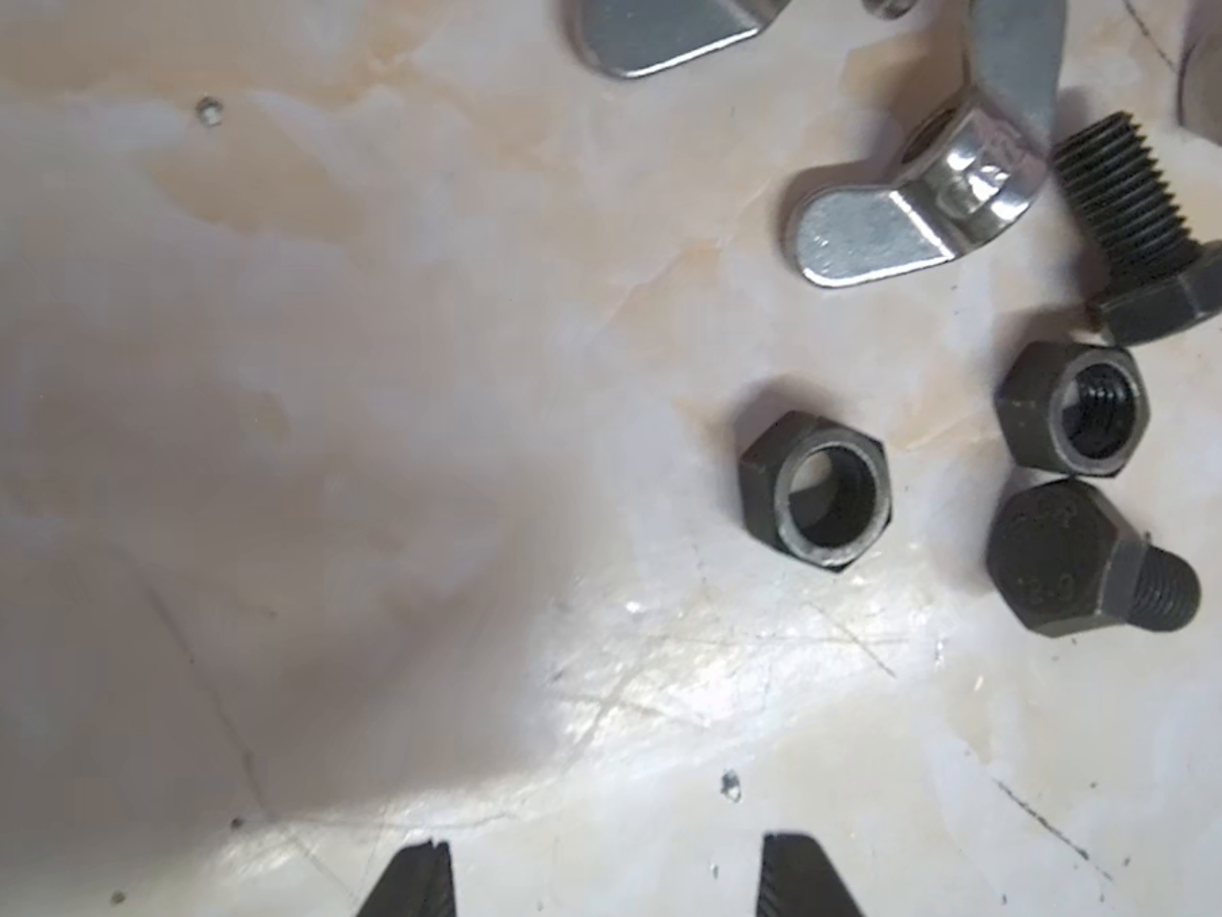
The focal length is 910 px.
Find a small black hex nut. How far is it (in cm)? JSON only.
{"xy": [822, 518], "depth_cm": 14.0}
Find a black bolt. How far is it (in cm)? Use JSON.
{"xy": [1174, 281], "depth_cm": 13.9}
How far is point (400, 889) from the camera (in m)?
0.084
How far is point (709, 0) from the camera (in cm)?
12.7
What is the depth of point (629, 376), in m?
0.137
